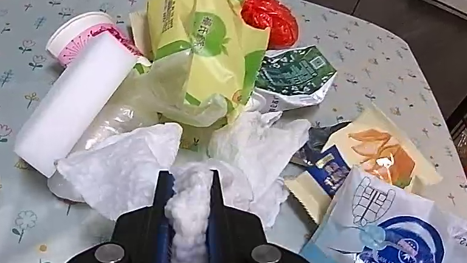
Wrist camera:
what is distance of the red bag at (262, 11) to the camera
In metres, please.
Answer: 0.432
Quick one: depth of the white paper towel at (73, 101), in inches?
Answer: 9.1
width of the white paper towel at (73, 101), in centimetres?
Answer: 3.4
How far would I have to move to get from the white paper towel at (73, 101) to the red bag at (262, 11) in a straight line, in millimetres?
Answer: 276
